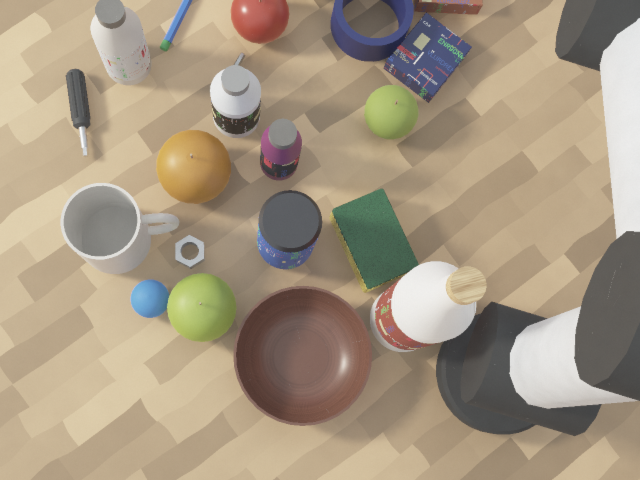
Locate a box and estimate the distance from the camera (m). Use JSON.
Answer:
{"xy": [427, 57], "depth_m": 1.021}

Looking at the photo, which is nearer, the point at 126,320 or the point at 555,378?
the point at 555,378

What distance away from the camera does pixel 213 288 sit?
909mm

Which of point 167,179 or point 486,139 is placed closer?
point 167,179

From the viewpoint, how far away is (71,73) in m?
0.985

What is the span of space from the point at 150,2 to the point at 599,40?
57.8 centimetres

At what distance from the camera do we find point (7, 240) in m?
0.963

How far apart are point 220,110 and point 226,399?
32.2cm

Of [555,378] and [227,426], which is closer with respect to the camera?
[555,378]

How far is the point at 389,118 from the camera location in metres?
0.972

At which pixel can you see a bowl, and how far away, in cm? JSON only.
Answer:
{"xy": [302, 355], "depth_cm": 96.4}

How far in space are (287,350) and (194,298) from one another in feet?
0.431

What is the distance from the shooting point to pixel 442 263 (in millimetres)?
804

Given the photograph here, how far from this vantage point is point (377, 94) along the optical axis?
981 millimetres

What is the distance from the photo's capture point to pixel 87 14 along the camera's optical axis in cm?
102.2

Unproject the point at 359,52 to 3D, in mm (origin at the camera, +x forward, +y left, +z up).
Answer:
(1019, -48, 226)

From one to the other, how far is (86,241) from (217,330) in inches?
7.54

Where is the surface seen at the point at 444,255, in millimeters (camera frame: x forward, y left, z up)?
(1004, -148, -18)

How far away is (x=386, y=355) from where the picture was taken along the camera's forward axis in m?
0.976
